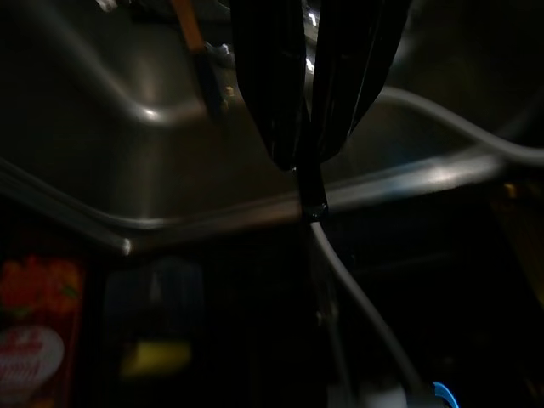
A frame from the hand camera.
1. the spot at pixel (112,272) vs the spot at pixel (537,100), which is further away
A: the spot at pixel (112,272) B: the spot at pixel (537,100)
A
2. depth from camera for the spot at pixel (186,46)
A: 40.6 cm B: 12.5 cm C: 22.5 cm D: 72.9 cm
A
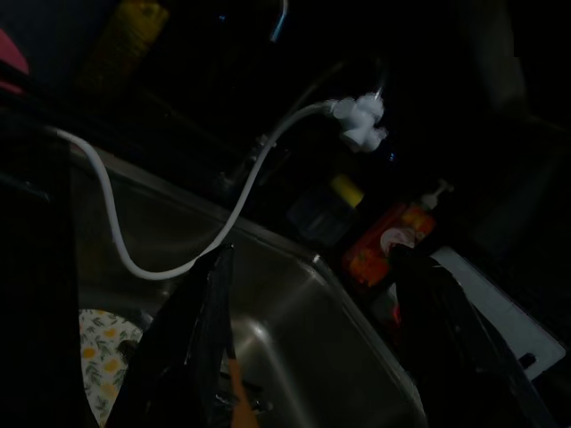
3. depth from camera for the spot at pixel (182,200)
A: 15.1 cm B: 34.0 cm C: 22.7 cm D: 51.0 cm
D
